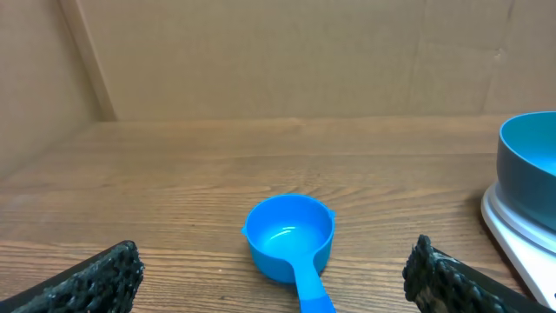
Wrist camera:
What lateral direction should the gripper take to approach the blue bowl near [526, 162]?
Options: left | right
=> right
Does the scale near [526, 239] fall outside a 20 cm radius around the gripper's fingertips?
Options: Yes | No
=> Yes
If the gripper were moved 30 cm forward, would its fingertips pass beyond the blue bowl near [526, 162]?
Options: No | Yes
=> Yes
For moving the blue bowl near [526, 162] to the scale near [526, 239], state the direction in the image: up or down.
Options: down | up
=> down
